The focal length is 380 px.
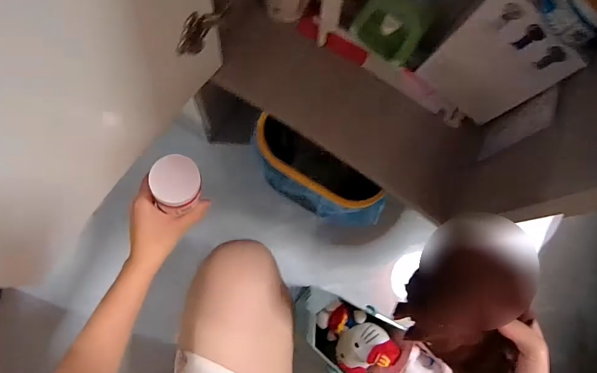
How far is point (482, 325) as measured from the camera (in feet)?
0.90

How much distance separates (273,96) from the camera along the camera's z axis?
44.8 cm

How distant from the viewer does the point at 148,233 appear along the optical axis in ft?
1.34

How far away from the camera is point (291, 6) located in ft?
1.36

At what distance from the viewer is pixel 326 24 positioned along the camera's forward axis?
42.1cm

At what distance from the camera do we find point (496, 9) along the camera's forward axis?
28.9 centimetres

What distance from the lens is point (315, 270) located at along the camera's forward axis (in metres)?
0.73

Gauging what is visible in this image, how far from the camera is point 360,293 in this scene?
29.32 inches

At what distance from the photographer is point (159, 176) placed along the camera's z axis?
1.264ft
